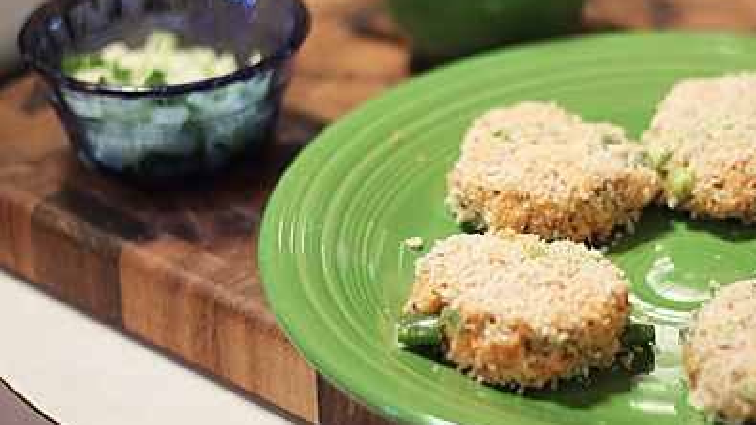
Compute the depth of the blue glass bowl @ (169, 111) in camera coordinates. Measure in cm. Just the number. 65.5
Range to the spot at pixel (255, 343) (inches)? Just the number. 24.0
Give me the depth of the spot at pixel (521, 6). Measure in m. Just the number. 0.739
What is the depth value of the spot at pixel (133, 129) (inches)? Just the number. 25.9
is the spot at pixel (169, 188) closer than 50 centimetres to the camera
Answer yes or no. no
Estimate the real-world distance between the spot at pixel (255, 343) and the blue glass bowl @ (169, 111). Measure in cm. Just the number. 9.9
